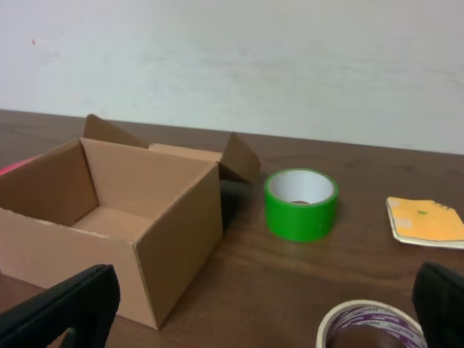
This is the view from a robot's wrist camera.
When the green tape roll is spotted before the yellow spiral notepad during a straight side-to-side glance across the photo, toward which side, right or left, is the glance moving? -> Right
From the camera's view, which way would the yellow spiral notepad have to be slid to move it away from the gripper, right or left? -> Right
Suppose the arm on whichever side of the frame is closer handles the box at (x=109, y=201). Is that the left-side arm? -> Yes
